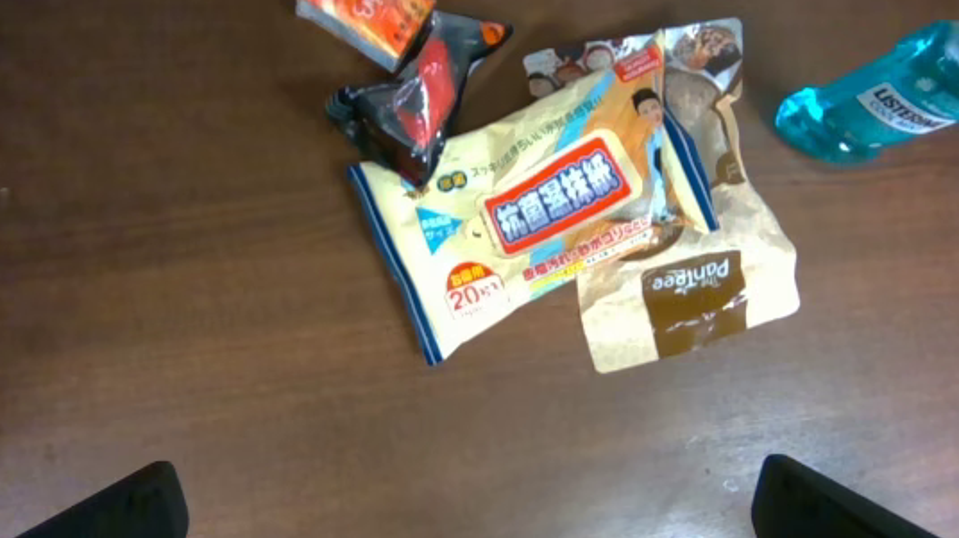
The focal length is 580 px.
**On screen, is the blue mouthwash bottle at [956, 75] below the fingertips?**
No.

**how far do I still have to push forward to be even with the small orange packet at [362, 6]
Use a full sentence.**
In the pointing direction, the distance still to close between the jaws and the small orange packet at [362, 6] is 32.6 centimetres.

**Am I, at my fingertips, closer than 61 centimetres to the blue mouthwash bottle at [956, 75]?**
yes

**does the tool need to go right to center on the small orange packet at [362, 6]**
no

